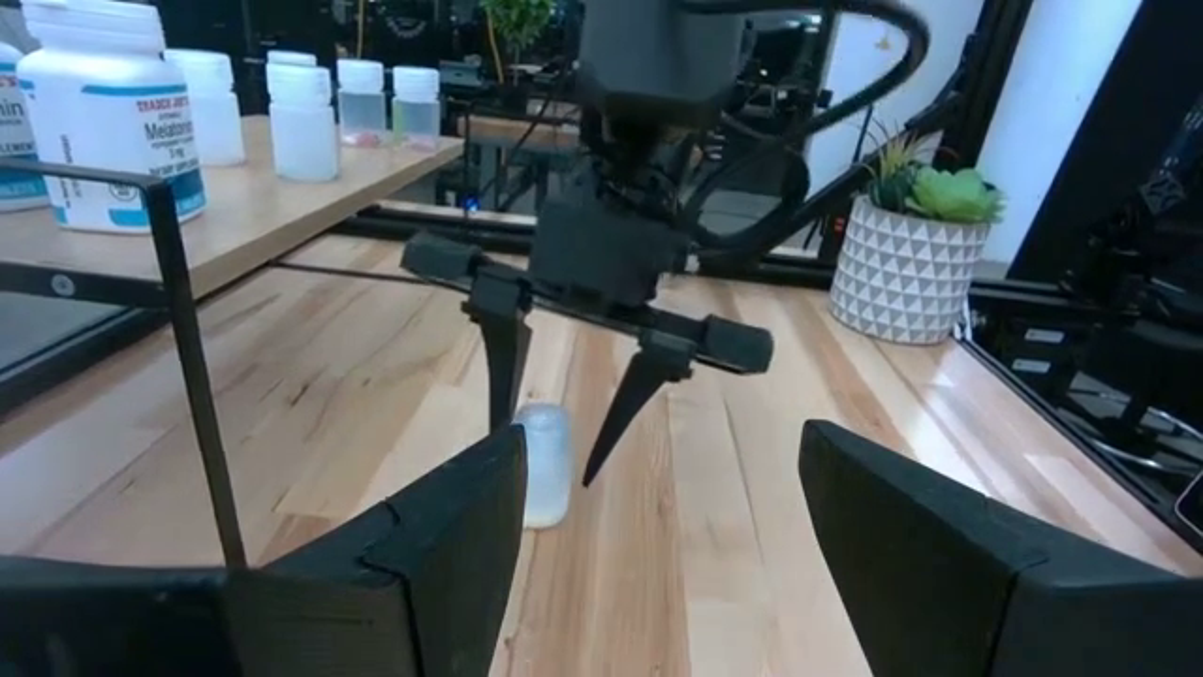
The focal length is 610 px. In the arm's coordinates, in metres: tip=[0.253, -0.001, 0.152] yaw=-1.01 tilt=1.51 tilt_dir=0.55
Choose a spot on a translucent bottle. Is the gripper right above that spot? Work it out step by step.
Translucent bottle: at (546, 467)
Where the gripper would land: below the picture
Error right in the picture ≈ -0.027 m
Error up in the picture ≈ 0.168 m
Picture right, in the arm's axes = (cos(yaw), sin(yaw)) = (cos(-1.01), sin(-1.01)) = (0.532, -0.847)
Picture up, in the arm's axes = (-sin(yaw), cos(yaw)) = (0.847, 0.532)
Move = error right * picture right + error up * picture up = -0.027 * (0.532, -0.847) + 0.168 * (0.847, 0.532) = (0.128, 0.112) m
New position = tip + move = (0.253, -0.001) + (0.128, 0.112) = (0.381, 0.111) m
Length of the move = sqrt(0.128^2 + 0.112^2) = 0.170 m
Lined up (within 0.02 m)? 0.170 >= 0.02, so no
